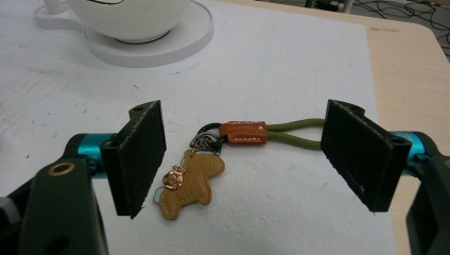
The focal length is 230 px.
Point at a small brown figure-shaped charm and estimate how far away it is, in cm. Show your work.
Pixel: (204, 165)
Opposite edges: (164, 217), (215, 155)
Apparent size = √((215 - 164)² + (217 - 155)²) = 80 px
True size ≈ 5.7 cm
Depth = focal length × true size / apparent size = 230 × 5.7 / 80 = 16.4 cm
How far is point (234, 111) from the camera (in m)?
0.217
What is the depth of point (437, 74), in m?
0.258
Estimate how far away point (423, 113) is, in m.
0.219
